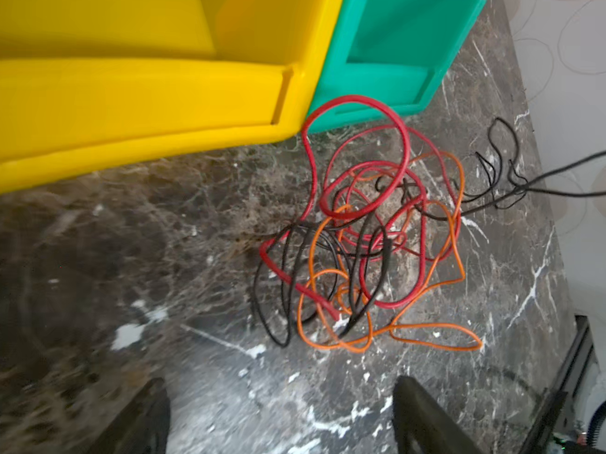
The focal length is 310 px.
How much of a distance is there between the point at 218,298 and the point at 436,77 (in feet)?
0.591

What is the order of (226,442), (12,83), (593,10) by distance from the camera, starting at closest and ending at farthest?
(12,83) → (226,442) → (593,10)

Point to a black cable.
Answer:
[578,164]

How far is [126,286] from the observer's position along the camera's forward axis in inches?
4.38

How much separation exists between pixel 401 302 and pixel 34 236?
0.639 ft

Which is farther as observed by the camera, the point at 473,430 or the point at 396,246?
the point at 473,430

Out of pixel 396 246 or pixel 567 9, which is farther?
pixel 567 9

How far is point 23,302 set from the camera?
0.301 feet

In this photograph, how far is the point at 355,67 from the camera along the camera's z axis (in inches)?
5.47

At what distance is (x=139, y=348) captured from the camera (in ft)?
0.366

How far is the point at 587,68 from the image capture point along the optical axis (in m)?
0.510

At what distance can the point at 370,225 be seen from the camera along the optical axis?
0.212 m

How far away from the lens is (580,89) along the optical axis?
51.9 centimetres

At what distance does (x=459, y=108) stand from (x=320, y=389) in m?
0.301

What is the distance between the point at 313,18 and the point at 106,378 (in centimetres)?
13.7

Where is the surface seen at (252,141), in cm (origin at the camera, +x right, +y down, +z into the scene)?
(-2.0, -3.2, 12.1)

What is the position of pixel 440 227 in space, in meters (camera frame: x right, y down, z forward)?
(0.116, 0.000, 0.274)

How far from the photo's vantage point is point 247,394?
5.43 inches
